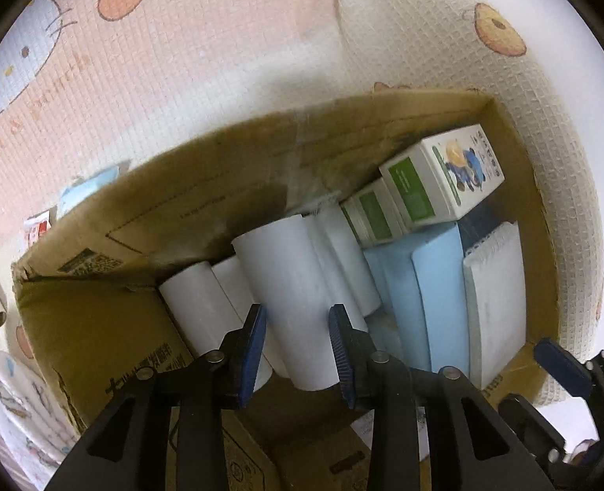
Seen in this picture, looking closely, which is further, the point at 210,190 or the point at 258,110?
the point at 258,110

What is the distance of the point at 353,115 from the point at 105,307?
0.528 ft

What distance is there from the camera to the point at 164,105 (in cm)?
22.8

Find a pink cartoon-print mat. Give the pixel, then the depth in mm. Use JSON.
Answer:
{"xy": [188, 67], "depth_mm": 216}

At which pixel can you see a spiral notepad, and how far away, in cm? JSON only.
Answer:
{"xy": [498, 302], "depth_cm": 13.6}

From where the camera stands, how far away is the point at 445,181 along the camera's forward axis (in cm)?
11.1

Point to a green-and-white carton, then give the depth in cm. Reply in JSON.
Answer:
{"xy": [443, 181], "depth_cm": 11.0}

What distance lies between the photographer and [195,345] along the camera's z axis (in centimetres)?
16.7

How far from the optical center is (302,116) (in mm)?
78

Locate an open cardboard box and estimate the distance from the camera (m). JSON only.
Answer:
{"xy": [227, 177], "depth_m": 0.091}

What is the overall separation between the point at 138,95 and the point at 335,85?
0.832 feet

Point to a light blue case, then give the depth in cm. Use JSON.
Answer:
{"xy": [439, 295], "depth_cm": 13.1}

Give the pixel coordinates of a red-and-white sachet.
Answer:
(39, 228)

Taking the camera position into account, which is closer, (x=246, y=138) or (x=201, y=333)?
(x=246, y=138)

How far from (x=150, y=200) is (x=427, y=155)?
0.432ft

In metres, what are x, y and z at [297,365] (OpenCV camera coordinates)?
(-0.003, 0.074, 0.137)

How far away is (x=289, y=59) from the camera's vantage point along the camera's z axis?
0.810ft

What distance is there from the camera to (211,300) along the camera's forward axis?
0.558ft

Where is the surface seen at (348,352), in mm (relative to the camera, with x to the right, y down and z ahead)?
(18, 42, 86)

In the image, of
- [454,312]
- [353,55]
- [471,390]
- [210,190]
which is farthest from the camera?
[353,55]

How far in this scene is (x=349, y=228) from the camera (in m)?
0.207

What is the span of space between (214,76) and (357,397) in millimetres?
341

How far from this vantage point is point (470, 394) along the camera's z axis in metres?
0.055
